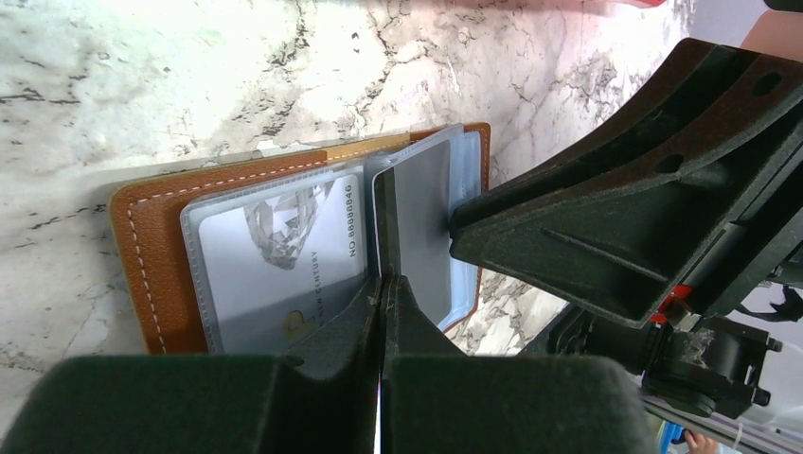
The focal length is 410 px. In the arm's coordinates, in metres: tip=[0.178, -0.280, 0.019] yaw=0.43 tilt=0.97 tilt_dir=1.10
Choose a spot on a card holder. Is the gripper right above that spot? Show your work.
Card holder: pixel (149, 202)
Going straight down, the gripper lands at: (361, 273)
Error right in the image ≈ -0.068 m
Error up in the image ≈ 0.043 m
Image right, in the arm's axes = (cos(yaw), sin(yaw)) = (cos(0.43), sin(0.43)) = (0.909, 0.417)
Image up, in the arm's axes = (-sin(yaw), cos(yaw)) = (-0.417, 0.909)
Move = error right × image right + error up × image up = -0.068 × (0.909, 0.417) + 0.043 × (-0.417, 0.909) = (-0.080, 0.011) m
Target = tip + move = (0.178, -0.280) + (-0.080, 0.011) = (0.098, -0.269) m
Distance to move = √((-0.080)² + 0.011²) = 0.081 m
Lined up (within 0.02 m)? 0.081 ≥ 0.02, so no
